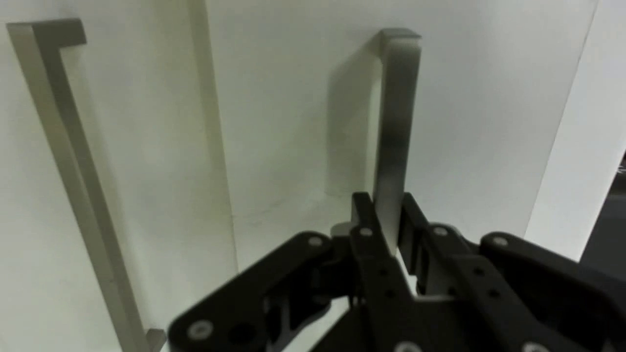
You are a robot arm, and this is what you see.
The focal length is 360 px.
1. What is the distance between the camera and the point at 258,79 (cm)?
17
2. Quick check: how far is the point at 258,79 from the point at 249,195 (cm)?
6
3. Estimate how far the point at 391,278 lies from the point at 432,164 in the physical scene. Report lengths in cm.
10
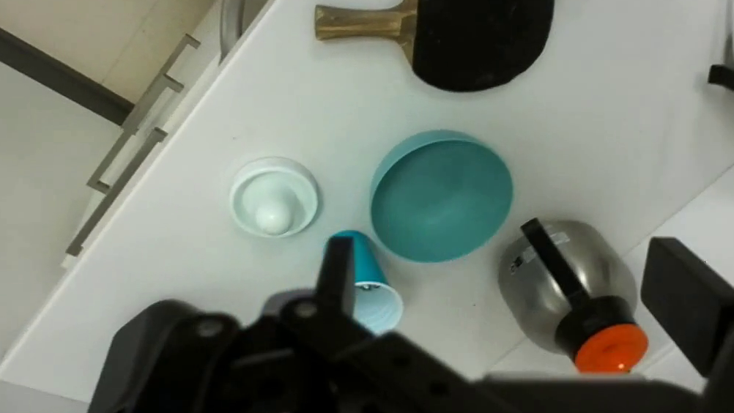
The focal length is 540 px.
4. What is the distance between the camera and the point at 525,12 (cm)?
57
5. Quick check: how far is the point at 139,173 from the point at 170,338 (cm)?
56
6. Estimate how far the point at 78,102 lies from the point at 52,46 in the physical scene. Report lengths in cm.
16
